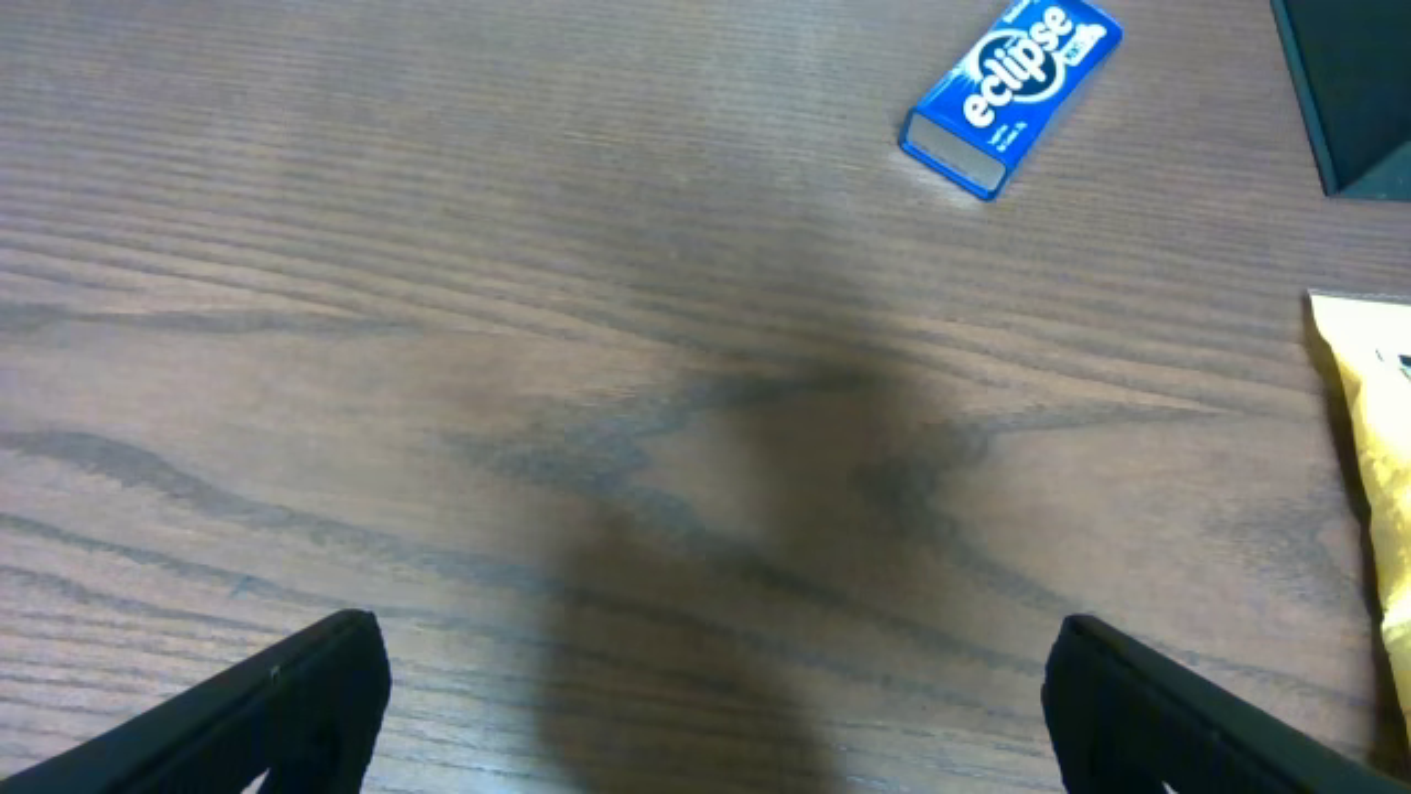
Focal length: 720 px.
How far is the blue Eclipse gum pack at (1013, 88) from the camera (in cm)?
23.5
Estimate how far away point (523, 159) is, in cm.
24.7
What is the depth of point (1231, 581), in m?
0.195
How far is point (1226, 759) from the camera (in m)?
0.061
